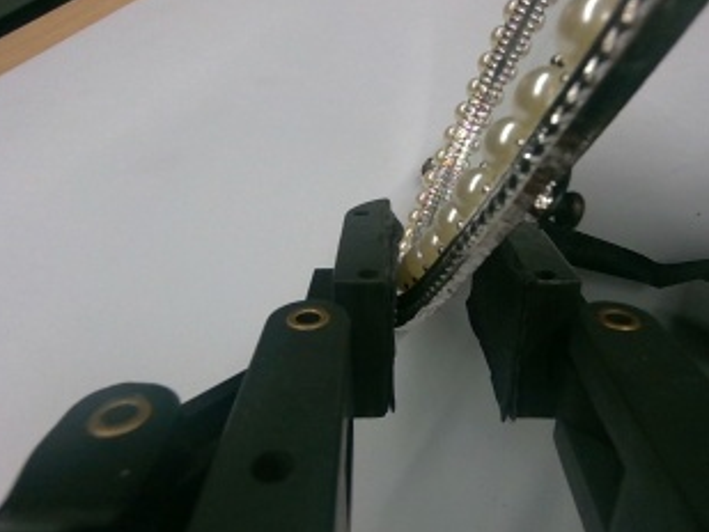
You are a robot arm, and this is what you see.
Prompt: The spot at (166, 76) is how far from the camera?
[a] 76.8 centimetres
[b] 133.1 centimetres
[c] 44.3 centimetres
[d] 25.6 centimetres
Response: d

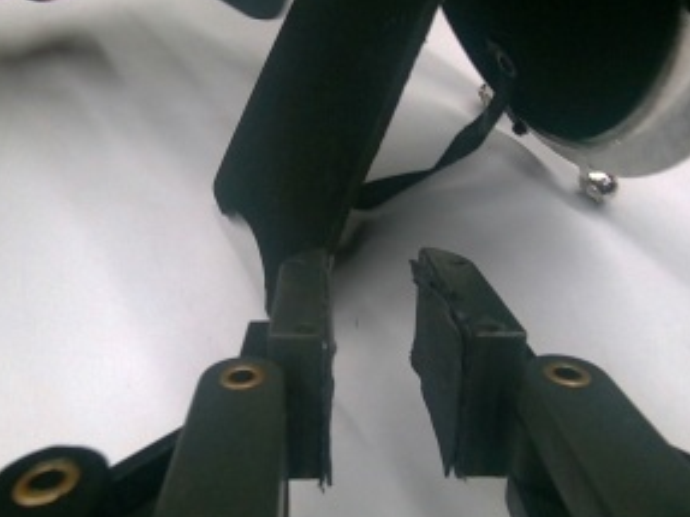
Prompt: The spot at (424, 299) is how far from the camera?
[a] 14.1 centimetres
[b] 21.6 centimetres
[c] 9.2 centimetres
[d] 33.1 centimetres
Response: c

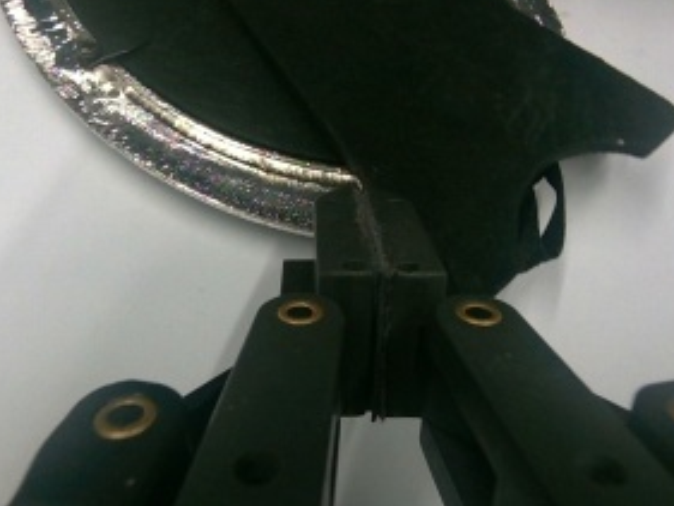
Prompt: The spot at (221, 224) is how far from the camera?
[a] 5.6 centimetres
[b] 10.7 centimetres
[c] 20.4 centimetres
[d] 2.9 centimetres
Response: b

